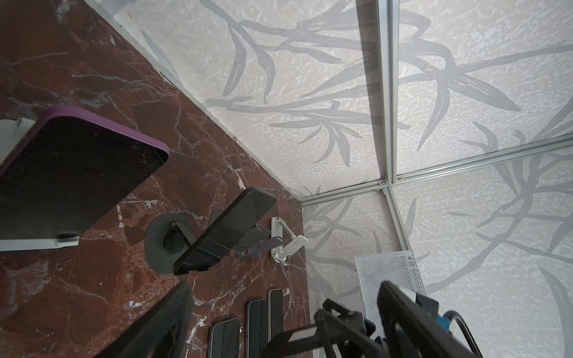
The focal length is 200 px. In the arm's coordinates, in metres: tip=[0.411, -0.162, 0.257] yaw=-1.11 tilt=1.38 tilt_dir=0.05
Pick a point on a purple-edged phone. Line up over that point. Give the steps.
Purple-edged phone: at (80, 160)
Where the gripper would land: (33, 319)
Offset right in the image ≈ -0.063 m, after correcting for the viewing angle (in raw pixels, the point is right of the landing spot)
Offset up in the image ≈ 0.075 m
Image right, in the arm's axes = (cos(yaw), sin(yaw)) = (cos(-1.11), sin(-1.11)) = (0.445, -0.896)
Image up, in the arm's axes = (-sin(yaw), cos(yaw)) = (0.896, 0.445)
Move = offset right × image right + offset up × image up = -0.063 × (0.445, -0.896) + 0.075 × (0.896, 0.445) = (0.039, 0.090) m
Target = tip + move = (0.411, -0.162) + (0.039, 0.090) = (0.450, -0.072) m
Distance to move = √(0.039² + 0.090²) = 0.098 m
Lined up before the move (within 0.02 m)? 0.098 ≥ 0.02, so no
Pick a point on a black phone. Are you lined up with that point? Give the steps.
Black phone: at (223, 334)
Where the gripper would land: (33, 319)
Offset right in the image ≈ 0.246 m
Offset up in the image ≈ -0.006 m
Image right, in the arm's axes = (cos(yaw), sin(yaw)) = (cos(-1.11), sin(-1.11)) = (0.445, -0.896)
Image up, in the arm's axes = (-sin(yaw), cos(yaw)) = (0.896, 0.445)
Move = offset right × image right + offset up × image up = 0.246 × (0.445, -0.896) + (-0.006) × (0.896, 0.445) = (0.104, -0.223) m
Target = tip + move = (0.411, -0.162) + (0.104, -0.223) = (0.515, -0.385) m
Distance to move = √(0.104² + (-0.223)²) = 0.246 m
Lined up (within 0.02 m)? 0.246 ≥ 0.02, so no
